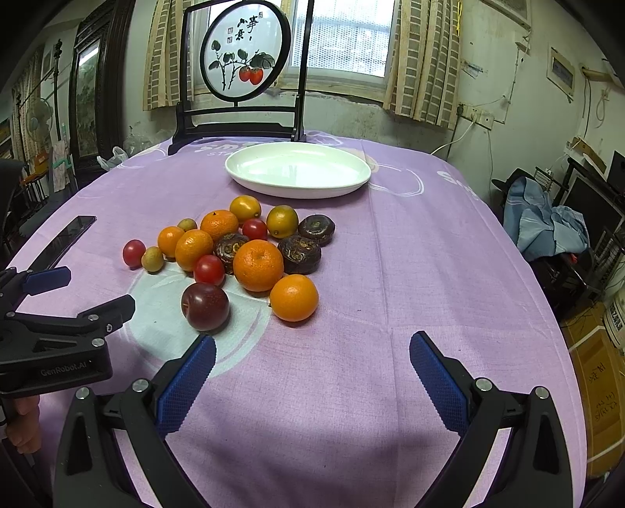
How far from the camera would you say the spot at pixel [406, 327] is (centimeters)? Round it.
~20 centimeters
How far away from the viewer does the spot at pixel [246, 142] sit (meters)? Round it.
~0.56 meters
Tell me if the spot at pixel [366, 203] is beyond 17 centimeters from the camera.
Yep
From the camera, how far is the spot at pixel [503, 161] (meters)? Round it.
~0.93 meters
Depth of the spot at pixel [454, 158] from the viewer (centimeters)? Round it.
~101 centimeters
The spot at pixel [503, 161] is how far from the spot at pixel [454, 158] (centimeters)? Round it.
~33 centimeters
